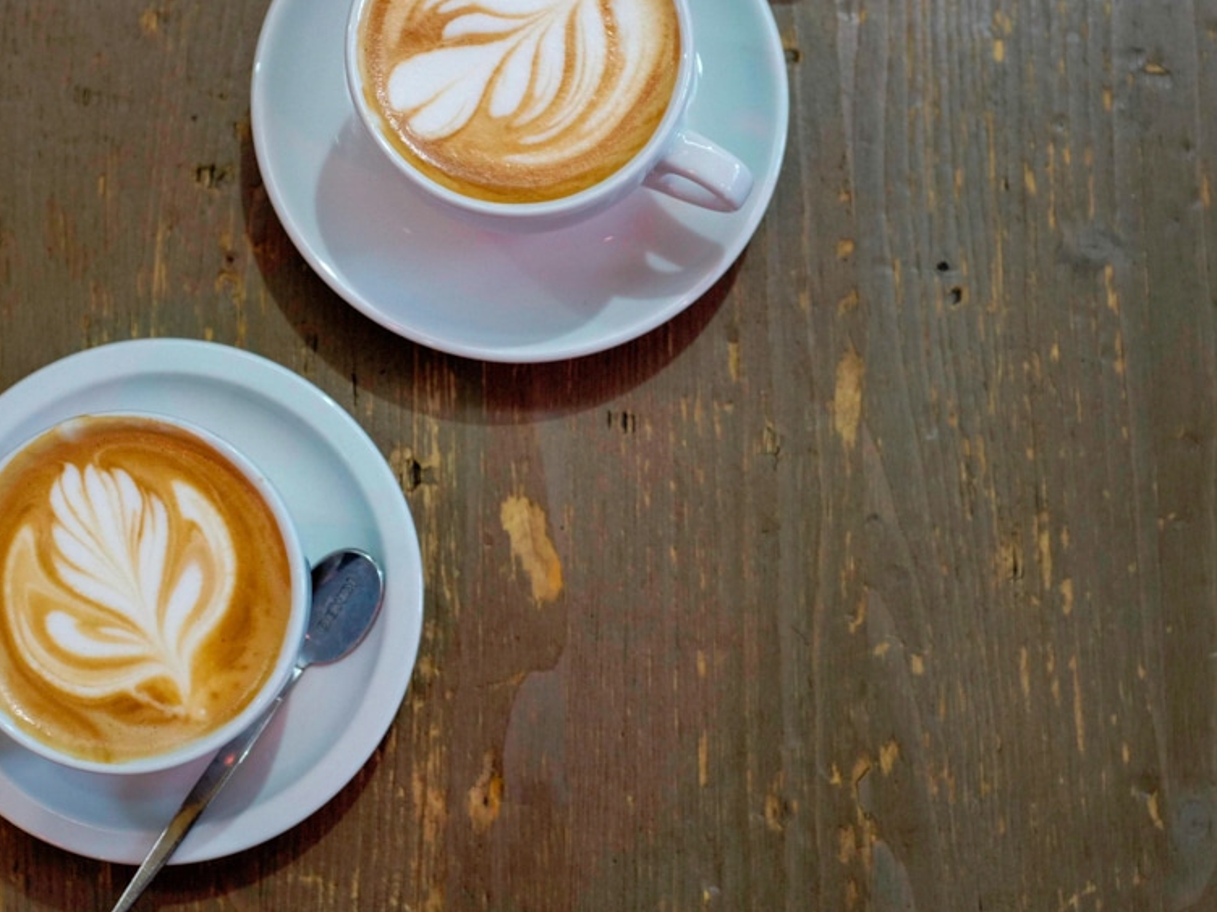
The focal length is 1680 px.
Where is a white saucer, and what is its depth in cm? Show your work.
Location: (324, 523)
Edges: (130, 861), (243, 353)
Size in pixels = √((243 − 130)² + (861 − 353)²) = 520 px
True size ≈ 15.1 cm
Distance = focal length × true size ÷ size in pixels = 1680 × 15.1 ÷ 520 = 48.8 cm
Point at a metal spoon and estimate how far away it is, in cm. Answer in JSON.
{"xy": [321, 646], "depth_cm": 48.6}
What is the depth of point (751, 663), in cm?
52.5
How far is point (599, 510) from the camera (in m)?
0.526
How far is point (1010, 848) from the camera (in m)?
0.521
